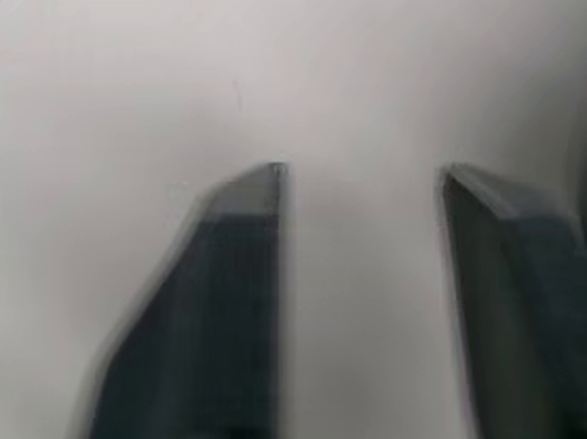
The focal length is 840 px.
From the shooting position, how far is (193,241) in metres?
0.078

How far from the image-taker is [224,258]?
0.074 m

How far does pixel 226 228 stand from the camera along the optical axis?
79mm

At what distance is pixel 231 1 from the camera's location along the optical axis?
0.585 ft

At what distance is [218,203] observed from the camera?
0.085 meters

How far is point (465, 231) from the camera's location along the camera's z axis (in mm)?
88

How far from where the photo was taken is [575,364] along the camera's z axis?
62 mm

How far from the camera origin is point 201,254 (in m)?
0.075

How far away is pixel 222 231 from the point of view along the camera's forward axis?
7.8 cm
